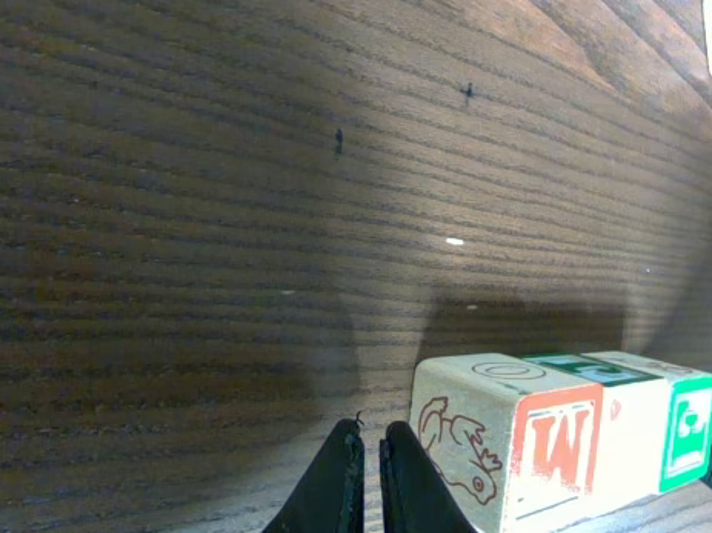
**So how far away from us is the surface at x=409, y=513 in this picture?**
6.0 cm

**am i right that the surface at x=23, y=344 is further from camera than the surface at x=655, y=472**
Nope

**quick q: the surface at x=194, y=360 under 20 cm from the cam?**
Yep

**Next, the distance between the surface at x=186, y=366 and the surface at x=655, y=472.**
11.2 cm

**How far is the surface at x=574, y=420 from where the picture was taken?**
9.9 cm

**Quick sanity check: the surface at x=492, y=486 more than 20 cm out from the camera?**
Nope

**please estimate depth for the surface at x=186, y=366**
8.8 cm

